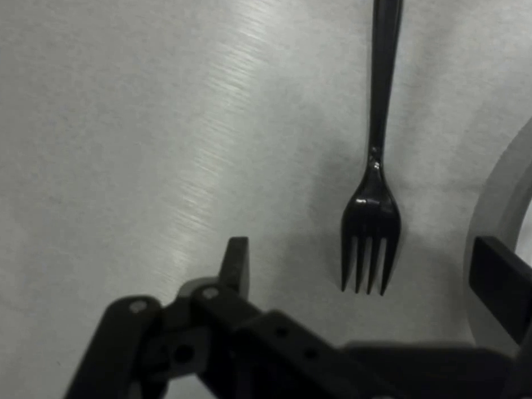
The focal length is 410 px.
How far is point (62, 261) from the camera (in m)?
0.248
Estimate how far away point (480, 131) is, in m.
0.189
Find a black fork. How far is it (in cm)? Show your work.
Position in the image: (372, 210)
Opposite edges: (370, 292), (373, 18)
Size in pixels = √((373 - 370)² + (292 - 18)²) = 274 px
Physical size ≈ 13.3 cm
Distance = focal length × physical size / size in pixels = 410 × 13.3 / 274 = 19.9 cm
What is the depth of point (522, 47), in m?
0.178
